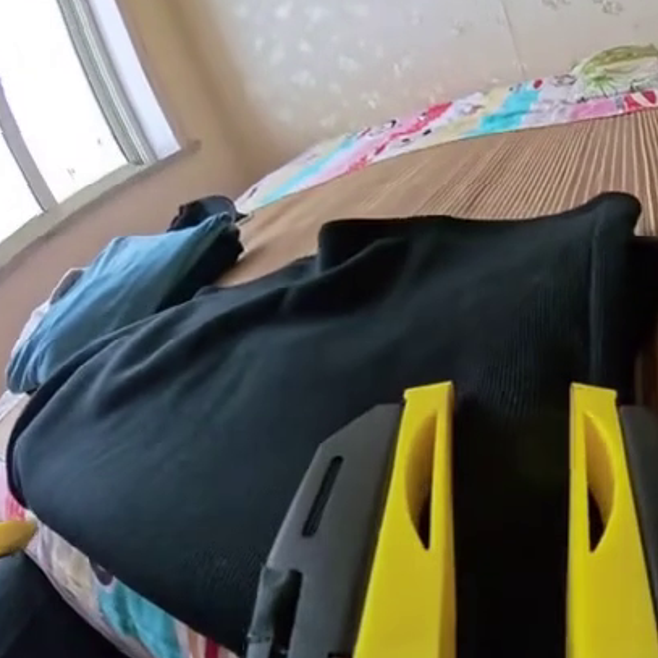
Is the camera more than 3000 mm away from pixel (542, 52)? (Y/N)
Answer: N
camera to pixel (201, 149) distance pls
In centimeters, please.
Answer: 217.2 cm
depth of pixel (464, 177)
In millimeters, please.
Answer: 652 mm
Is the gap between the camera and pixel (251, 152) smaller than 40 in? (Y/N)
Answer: N
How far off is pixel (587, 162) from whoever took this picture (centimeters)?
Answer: 50.5 cm
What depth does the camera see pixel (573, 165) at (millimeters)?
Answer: 518 mm
